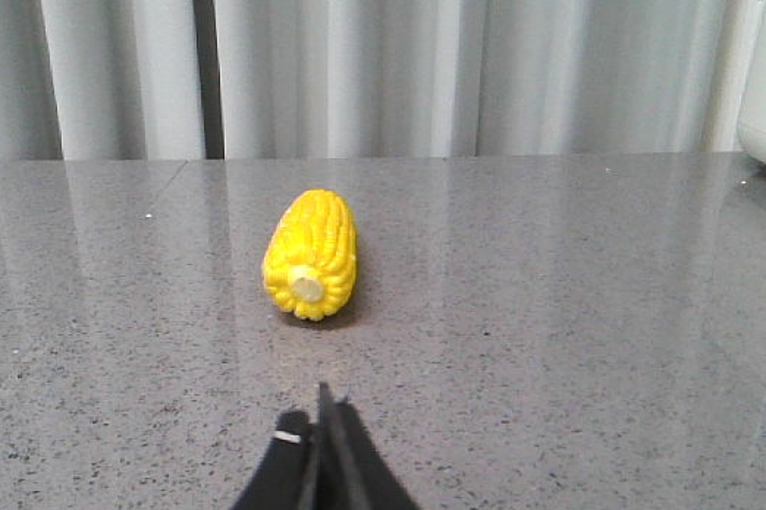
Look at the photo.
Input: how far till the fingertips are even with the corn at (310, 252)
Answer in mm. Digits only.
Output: 260
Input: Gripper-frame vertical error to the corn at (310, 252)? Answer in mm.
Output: 56 down
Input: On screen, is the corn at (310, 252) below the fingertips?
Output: no
